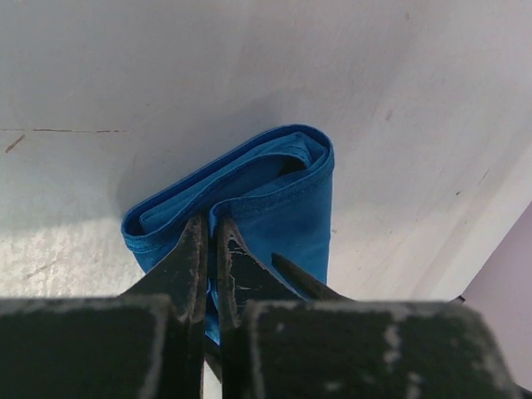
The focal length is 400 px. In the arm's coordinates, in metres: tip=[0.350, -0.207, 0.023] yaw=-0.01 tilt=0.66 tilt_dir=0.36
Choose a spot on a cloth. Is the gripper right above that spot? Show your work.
Cloth: at (263, 185)
Spot straight below the gripper: (196, 205)
Offset right in the picture ≈ 0.019 m
Offset up in the picture ≈ 0.012 m
Picture right, in the arm's axes = (cos(yaw), sin(yaw)) = (cos(-0.01), sin(-0.01)) = (1.000, -0.010)
Picture up, in the arm's axes = (-sin(yaw), cos(yaw)) = (0.010, 1.000)
Move = offset right · picture right + offset up · picture up = 0.019 · (1.000, -0.010) + 0.012 · (0.010, 1.000) = (0.019, 0.012) m
Goal = tip + move = (0.350, -0.207) + (0.019, 0.012) = (0.369, -0.195) m
Length of the move = √(0.019² + 0.012²) = 0.022 m
Lined up (within 0.02 m)? 0.022 ≥ 0.02, so no
